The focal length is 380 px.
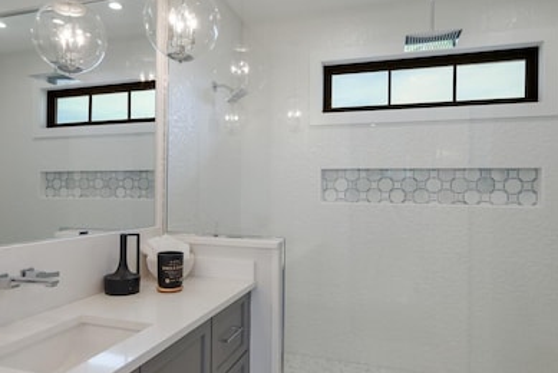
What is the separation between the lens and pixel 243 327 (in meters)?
1.72

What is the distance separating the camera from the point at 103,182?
1.65 m

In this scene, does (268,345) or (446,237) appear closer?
(268,345)

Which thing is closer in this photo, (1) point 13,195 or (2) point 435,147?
(1) point 13,195

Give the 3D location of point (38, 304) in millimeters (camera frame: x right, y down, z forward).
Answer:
(-839, 412, 1242)

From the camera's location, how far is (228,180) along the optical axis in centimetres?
262

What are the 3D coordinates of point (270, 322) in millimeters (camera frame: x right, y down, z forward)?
(-46, 655, 1793)

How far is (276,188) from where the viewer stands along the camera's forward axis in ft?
8.83

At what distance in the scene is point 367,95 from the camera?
2.72 metres

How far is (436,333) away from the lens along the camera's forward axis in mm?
2552

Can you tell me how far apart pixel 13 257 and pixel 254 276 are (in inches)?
39.7

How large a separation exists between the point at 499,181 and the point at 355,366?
5.04ft

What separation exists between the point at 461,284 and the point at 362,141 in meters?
1.15

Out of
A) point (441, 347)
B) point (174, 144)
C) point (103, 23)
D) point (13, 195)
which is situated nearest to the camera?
point (13, 195)

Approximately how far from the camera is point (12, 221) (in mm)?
1206

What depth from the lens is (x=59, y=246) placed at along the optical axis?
1.35 metres

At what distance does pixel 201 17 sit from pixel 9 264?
110 centimetres

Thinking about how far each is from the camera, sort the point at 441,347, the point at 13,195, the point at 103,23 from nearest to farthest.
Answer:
the point at 13,195
the point at 103,23
the point at 441,347

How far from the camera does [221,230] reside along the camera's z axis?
7.51 ft

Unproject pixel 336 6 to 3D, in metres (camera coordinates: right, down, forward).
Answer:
(0.37, -1.19, 2.65)

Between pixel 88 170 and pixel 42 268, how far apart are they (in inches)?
18.1

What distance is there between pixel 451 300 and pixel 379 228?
2.12ft

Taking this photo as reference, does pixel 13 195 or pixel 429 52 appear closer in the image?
pixel 13 195
